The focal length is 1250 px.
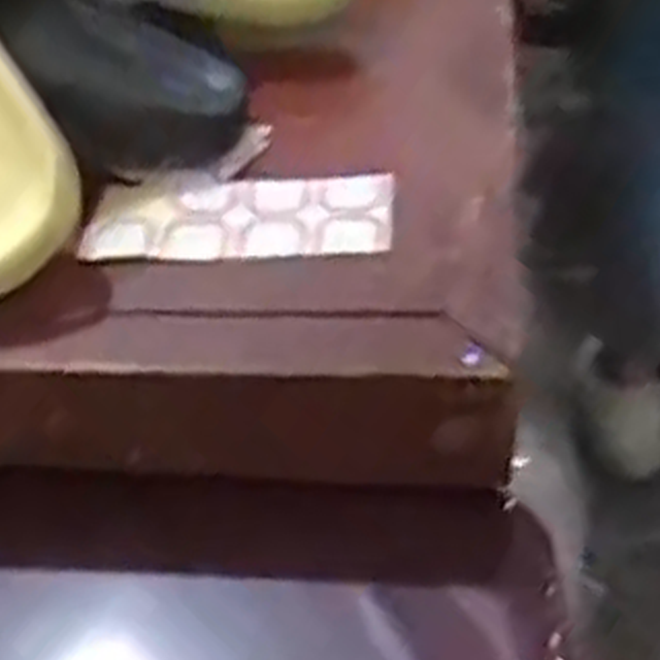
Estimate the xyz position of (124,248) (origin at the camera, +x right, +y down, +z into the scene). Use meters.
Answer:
(-0.092, -0.036, 0.554)

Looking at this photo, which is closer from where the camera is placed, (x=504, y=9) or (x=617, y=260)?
(x=504, y=9)

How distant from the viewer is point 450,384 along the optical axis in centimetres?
48.0

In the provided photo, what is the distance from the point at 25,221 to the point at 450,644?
24.3cm

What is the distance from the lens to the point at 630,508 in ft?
5.178

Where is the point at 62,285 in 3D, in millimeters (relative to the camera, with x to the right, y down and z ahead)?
(-117, -19, 539)

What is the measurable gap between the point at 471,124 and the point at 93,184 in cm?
18.0

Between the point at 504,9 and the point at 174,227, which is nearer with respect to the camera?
the point at 174,227

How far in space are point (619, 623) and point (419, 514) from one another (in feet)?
3.253

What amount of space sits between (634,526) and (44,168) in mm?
1206

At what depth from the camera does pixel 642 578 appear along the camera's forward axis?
4.682ft

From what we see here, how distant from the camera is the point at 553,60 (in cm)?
199.8

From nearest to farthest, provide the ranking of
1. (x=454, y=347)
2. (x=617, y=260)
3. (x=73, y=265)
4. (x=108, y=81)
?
(x=454, y=347), (x=73, y=265), (x=108, y=81), (x=617, y=260)

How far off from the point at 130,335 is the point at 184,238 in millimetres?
61

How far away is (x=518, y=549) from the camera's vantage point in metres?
0.531

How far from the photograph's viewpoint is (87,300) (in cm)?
53.2

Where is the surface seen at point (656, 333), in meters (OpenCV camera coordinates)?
(0.468, 0.004, 1.856)

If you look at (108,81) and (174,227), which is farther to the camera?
(108,81)

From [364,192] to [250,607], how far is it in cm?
19.4

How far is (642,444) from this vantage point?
65.87 inches

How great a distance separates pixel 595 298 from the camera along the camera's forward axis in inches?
74.91

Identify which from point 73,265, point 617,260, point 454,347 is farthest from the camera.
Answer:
point 617,260

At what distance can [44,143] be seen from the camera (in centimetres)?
52.4
